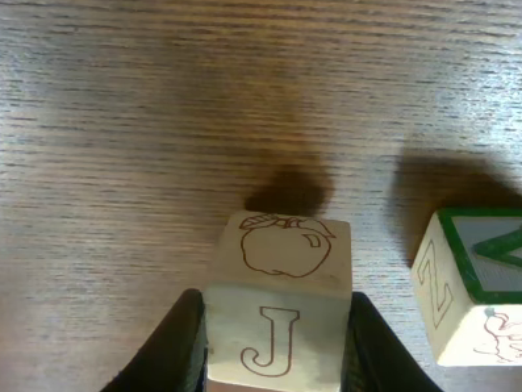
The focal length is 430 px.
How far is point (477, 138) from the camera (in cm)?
10.1
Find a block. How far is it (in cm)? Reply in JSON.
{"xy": [506, 296], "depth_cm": 9.6}
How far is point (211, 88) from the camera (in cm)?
9.1
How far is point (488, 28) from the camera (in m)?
0.083
